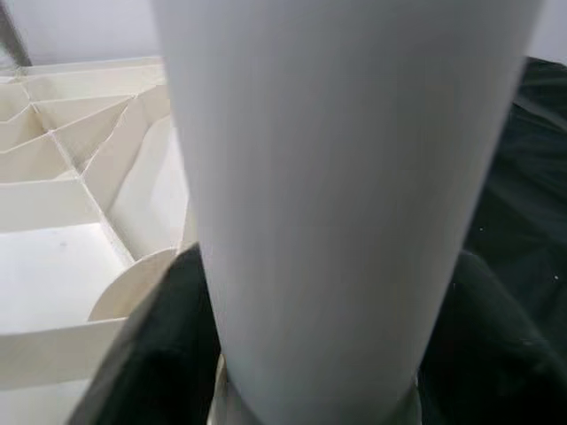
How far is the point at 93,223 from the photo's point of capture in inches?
9.60

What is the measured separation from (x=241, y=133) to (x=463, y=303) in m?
0.048

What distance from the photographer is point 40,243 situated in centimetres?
23.0

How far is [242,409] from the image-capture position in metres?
0.064

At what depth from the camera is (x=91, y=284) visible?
0.653 feet

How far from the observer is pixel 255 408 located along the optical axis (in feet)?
0.201

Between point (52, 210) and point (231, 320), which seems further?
point (52, 210)

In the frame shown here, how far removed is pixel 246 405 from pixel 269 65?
0.056 metres

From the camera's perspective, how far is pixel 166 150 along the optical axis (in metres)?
0.335

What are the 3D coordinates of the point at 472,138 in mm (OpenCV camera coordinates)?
(24, -9, 46)

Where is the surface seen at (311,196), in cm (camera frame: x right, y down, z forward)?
(0.4, -0.2, 4.7)

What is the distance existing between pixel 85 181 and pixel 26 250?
0.183ft

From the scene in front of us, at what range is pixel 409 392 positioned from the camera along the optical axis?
0.062m

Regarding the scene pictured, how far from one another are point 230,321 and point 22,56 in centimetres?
60.8

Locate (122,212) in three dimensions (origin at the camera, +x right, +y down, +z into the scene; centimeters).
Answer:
(-11.1, 0.3, 24.7)

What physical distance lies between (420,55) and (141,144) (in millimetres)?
332

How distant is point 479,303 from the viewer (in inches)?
2.42

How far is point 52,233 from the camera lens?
0.237 metres

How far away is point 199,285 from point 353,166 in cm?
3.5

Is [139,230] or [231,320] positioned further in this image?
[139,230]

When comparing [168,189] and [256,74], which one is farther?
[168,189]
